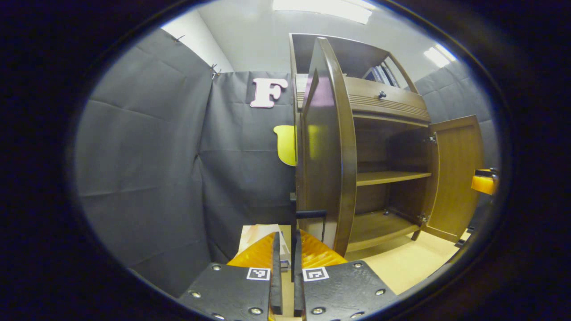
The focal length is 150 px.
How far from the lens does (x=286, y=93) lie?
3.309 ft

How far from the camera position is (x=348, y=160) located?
130mm

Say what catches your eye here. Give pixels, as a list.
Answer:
- light box (254, 234)
- bottom board (379, 225)

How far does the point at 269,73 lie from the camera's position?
3.281ft
